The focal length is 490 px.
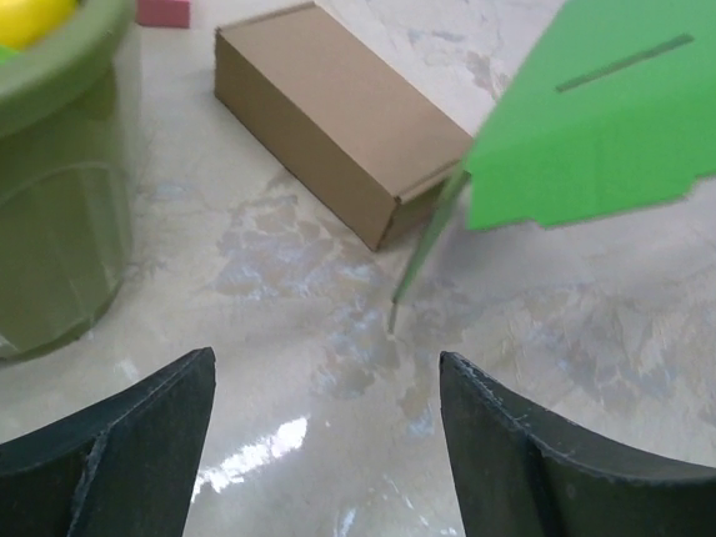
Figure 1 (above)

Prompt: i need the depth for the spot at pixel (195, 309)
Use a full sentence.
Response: The distance between the camera and the spot at pixel (195, 309) comes out to 272 millimetres.

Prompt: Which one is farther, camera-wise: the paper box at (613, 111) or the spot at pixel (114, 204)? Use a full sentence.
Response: Ranking the paper box at (613, 111) and the spot at pixel (114, 204) by depth, the farther comes out as the spot at pixel (114, 204).

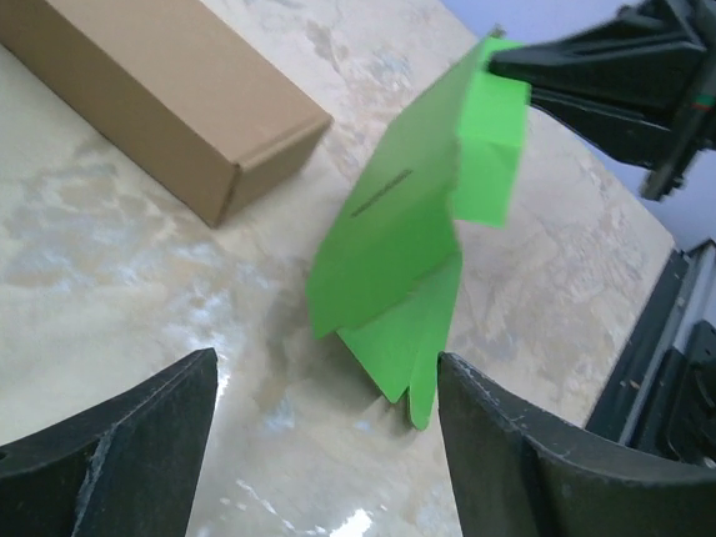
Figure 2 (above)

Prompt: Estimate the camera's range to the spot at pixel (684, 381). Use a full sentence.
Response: The range from the camera to the spot at pixel (684, 381) is 405 millimetres.

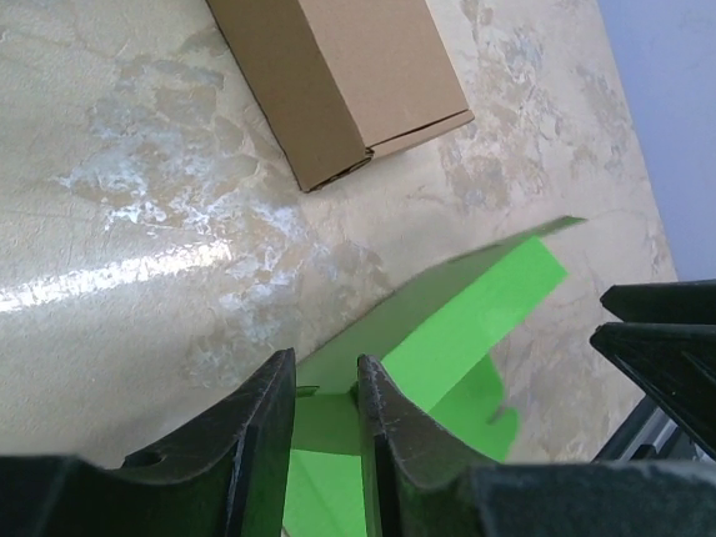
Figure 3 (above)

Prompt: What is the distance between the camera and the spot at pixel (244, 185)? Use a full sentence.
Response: The camera is separated from the spot at pixel (244, 185) by 227 millimetres.

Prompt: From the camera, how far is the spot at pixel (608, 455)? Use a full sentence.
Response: Looking through the camera, the spot at pixel (608, 455) is about 405 millimetres away.

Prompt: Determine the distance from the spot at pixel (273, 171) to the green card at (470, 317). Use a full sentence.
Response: The vector from the spot at pixel (273, 171) to the green card at (470, 317) has a length of 120 millimetres.

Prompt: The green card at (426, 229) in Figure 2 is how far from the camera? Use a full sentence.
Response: Seen from the camera, the green card at (426, 229) in Figure 2 lies at a depth of 172 millimetres.

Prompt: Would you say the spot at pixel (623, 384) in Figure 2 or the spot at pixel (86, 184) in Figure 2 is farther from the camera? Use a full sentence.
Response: Measured from the camera, the farther of the spot at pixel (623, 384) in Figure 2 and the spot at pixel (86, 184) in Figure 2 is the spot at pixel (623, 384) in Figure 2.

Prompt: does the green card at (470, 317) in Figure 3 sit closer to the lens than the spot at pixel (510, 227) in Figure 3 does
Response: Yes

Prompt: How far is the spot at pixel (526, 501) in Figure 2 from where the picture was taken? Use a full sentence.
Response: The distance from the camera to the spot at pixel (526, 501) in Figure 2 is 75 millimetres.

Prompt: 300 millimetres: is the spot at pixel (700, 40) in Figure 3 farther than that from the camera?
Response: Yes

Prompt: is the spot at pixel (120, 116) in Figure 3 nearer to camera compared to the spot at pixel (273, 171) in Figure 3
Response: Yes

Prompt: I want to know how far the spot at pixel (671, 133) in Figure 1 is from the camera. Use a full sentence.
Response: The scene depth at the spot at pixel (671, 133) in Figure 1 is 107 millimetres.

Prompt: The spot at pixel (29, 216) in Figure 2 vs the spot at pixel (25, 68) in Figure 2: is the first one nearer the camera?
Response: Yes

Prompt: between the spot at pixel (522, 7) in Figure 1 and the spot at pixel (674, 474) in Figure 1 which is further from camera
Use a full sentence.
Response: Measured from the camera, the farther of the spot at pixel (522, 7) in Figure 1 and the spot at pixel (674, 474) in Figure 1 is the spot at pixel (522, 7) in Figure 1.

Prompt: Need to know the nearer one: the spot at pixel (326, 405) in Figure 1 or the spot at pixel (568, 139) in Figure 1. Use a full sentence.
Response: Comparing the spot at pixel (326, 405) in Figure 1 and the spot at pixel (568, 139) in Figure 1, the smaller distance from the camera belongs to the spot at pixel (568, 139) in Figure 1.

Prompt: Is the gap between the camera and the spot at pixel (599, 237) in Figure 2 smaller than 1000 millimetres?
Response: Yes

